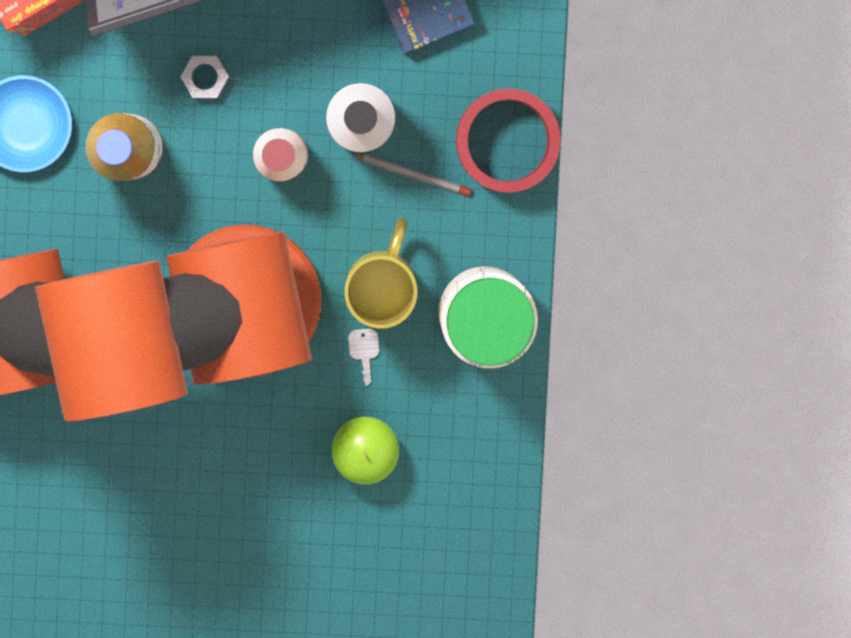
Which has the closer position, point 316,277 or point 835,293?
point 316,277

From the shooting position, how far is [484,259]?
2670 millimetres

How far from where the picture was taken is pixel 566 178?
11.135 ft

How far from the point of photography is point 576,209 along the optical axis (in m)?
3.397

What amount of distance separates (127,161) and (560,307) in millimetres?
995

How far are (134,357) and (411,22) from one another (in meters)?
0.453

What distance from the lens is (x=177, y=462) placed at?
2677mm

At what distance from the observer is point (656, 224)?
339.9cm

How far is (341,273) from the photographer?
105.07 inches

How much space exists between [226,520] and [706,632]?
3.069 feet

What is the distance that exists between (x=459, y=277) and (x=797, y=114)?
2.957 ft

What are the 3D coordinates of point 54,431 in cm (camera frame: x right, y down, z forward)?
(-34.9, 10.6, 267.4)

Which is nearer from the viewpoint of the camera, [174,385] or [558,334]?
[174,385]

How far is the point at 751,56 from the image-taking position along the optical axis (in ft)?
11.117

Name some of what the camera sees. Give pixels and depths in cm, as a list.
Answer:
- nut [197,63]: 263.4 cm
- key [364,349]: 267.0 cm

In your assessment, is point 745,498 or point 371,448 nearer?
point 371,448

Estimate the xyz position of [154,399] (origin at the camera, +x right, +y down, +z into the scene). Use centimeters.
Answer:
(-22.8, 6.8, 239.3)

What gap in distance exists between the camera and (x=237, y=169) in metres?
2.661
